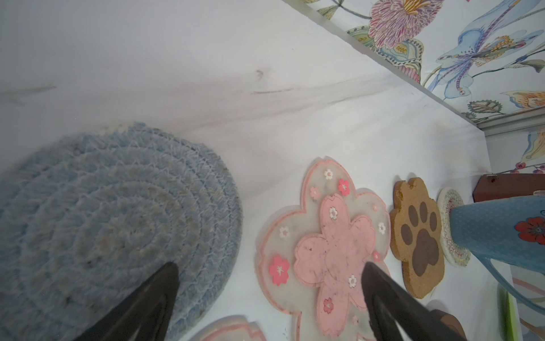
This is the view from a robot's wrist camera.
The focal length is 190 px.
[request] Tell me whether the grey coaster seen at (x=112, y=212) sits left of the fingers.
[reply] yep
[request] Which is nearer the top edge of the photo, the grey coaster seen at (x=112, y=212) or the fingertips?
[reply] the grey coaster seen at (x=112, y=212)
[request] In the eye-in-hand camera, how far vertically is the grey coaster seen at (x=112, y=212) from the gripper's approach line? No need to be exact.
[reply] up: 3 centimetres
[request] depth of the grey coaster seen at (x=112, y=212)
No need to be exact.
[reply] 9 centimetres
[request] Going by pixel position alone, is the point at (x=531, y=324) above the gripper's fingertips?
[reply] nope
